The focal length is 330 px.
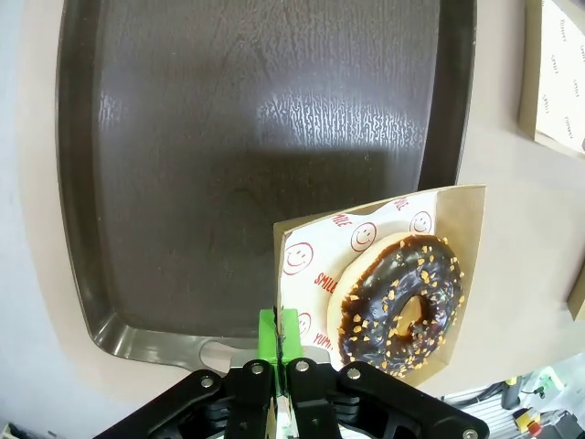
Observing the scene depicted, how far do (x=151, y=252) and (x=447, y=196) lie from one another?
0.712ft

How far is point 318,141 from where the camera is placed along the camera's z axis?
230 millimetres

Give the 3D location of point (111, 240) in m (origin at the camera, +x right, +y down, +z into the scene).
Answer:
(-0.141, 0.011, 0.242)

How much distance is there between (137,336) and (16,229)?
0.506 feet

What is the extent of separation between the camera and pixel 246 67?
207mm

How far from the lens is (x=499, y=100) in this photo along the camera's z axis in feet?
0.762

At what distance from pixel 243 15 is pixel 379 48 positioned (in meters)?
0.099

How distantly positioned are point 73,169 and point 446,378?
44.6cm

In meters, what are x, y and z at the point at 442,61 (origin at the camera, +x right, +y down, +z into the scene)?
(0.119, -0.125, 0.211)

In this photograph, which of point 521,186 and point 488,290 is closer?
point 521,186

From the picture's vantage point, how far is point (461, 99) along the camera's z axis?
0.203 meters

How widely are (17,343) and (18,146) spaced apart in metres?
0.244

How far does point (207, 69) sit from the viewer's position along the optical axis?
0.670 feet

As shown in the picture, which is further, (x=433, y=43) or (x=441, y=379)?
(x=441, y=379)

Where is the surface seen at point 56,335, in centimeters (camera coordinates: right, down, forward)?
(-24.5, 11.6, 28.0)

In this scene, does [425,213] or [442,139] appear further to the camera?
[442,139]

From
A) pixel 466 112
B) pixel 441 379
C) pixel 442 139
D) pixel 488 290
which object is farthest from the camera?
pixel 441 379

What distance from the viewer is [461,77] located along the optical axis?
20.0 centimetres

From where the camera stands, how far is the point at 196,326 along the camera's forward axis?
278mm

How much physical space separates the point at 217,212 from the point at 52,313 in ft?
0.690

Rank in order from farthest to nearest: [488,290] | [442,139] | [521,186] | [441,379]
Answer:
[441,379], [488,290], [521,186], [442,139]

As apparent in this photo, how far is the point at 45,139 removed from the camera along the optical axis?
0.209 m

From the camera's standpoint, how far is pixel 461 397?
1.943 ft
